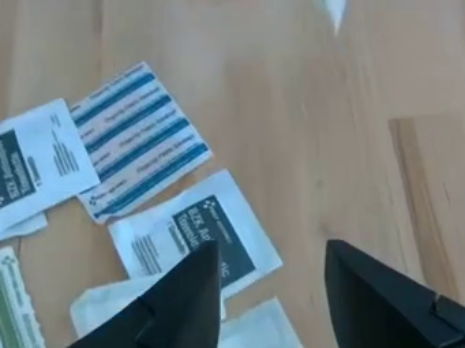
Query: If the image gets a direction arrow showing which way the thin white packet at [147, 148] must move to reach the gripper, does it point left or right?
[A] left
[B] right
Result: B
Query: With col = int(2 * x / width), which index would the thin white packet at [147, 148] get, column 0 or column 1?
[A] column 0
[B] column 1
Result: A
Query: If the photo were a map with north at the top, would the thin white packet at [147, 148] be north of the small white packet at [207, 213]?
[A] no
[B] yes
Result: B
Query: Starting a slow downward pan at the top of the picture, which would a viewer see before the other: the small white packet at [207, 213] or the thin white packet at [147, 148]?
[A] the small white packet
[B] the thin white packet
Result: B
